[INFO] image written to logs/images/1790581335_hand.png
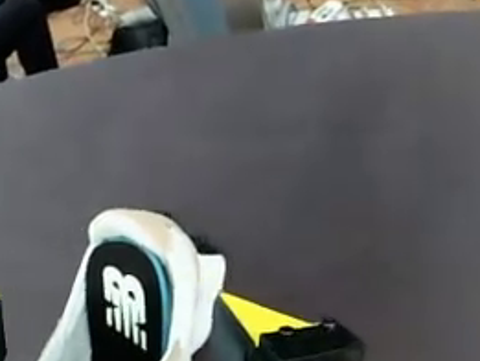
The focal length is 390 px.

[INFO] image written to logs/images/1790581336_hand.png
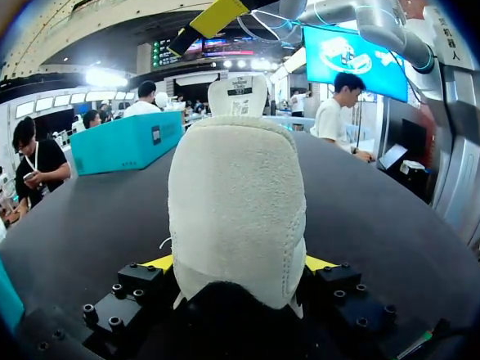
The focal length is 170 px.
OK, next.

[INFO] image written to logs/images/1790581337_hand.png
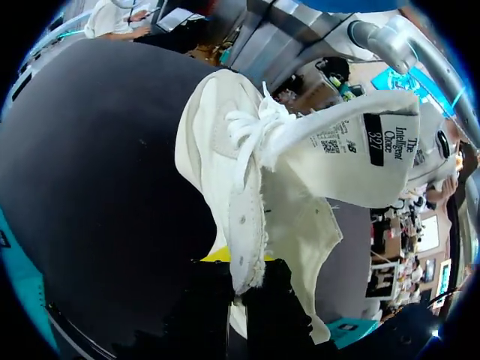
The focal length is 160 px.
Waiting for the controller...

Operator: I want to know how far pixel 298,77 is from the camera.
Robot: around 182.7 centimeters
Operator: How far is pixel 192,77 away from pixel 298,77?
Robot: around 220.2 centimeters
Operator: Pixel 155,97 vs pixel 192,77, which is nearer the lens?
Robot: pixel 155,97
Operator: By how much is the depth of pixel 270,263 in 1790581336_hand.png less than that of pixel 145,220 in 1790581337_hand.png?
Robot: 13.1 centimeters
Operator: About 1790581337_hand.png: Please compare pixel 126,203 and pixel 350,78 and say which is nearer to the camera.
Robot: pixel 126,203
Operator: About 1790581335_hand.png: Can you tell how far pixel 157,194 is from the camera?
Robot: around 37.1 centimeters
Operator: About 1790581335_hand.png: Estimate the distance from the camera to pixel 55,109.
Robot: around 45.3 centimeters
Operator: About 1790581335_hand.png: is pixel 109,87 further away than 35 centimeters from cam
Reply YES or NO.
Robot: YES
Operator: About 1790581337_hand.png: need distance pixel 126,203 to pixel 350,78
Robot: around 265.7 centimeters
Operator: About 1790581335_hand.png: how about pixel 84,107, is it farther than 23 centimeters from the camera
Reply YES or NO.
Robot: YES
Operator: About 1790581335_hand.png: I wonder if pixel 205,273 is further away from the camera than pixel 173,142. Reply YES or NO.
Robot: NO
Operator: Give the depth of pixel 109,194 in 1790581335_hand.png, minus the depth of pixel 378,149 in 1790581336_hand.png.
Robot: -100.2 centimeters
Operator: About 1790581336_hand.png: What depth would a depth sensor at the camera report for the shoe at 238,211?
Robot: around 6.5 centimeters
